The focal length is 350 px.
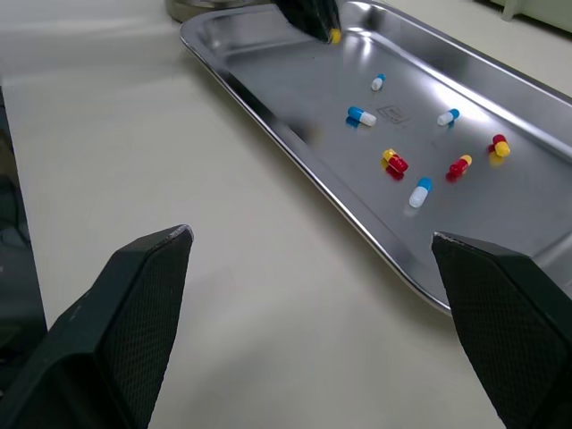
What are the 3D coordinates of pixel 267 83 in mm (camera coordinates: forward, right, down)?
(264, -14, -101)

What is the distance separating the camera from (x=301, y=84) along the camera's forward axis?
0.879ft

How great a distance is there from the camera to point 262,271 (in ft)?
0.506

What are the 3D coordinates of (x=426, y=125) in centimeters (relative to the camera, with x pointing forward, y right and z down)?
(24.8, 10.1, -6.5)

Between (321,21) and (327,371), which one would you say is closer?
(327,371)

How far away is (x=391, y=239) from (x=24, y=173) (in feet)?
0.619

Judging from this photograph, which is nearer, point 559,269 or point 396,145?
point 559,269

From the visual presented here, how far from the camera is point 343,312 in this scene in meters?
0.144

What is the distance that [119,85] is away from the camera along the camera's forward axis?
0.246 meters

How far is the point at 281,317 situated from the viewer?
5.54 inches

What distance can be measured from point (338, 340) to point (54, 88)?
247 mm

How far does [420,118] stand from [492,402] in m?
0.218

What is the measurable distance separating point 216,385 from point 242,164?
12.1 centimetres

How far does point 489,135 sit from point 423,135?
52 millimetres

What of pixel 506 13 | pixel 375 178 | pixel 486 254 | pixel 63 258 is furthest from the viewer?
pixel 506 13

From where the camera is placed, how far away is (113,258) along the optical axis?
0.240 ft

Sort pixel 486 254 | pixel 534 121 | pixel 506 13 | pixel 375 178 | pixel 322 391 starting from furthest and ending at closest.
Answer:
pixel 506 13, pixel 534 121, pixel 375 178, pixel 322 391, pixel 486 254

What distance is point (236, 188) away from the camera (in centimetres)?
18.7

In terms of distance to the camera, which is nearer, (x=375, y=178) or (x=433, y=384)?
(x=433, y=384)

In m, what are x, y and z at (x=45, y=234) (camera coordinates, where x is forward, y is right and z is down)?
(0.157, -0.110, 0.008)

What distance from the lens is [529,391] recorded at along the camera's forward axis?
2.48 inches

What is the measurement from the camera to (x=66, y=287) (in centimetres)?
14.0

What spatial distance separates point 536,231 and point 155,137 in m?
0.224
